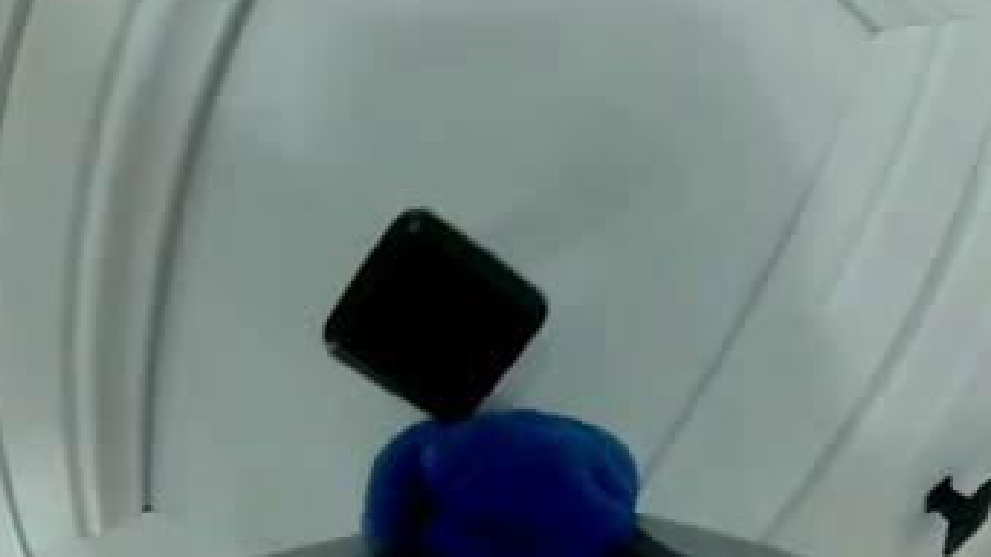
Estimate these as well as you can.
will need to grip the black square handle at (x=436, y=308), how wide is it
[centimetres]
approx. 3.0 centimetres
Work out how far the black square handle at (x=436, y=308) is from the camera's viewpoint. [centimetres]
approx. 7.1 centimetres
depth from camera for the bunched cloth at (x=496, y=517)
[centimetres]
approx. 8.5 centimetres
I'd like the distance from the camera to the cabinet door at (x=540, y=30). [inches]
approx. 2.9 inches
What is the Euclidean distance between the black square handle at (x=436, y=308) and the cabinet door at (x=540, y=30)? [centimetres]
approx. 5.4 centimetres
